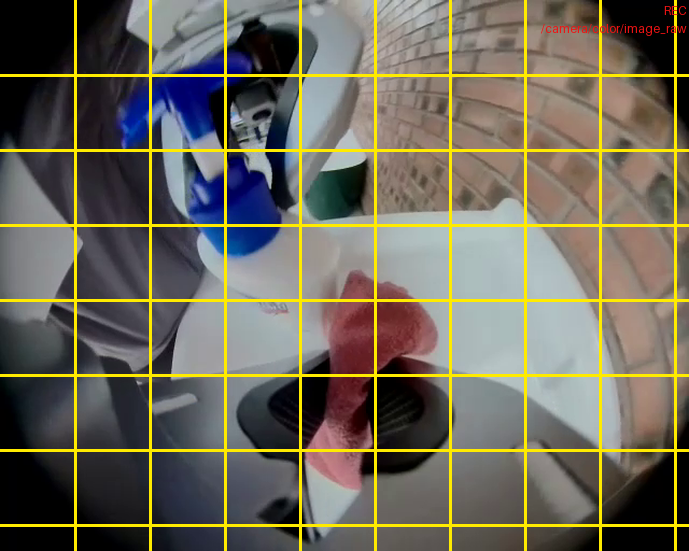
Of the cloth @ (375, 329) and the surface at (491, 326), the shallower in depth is the cloth @ (375, 329).
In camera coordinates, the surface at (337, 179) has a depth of 106 cm.
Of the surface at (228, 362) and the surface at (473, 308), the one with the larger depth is the surface at (473, 308).
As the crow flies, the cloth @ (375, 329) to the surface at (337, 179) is 119 cm.
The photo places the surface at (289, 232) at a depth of 6 cm.
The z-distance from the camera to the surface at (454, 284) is 18 cm.
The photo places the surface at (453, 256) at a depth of 20 cm.
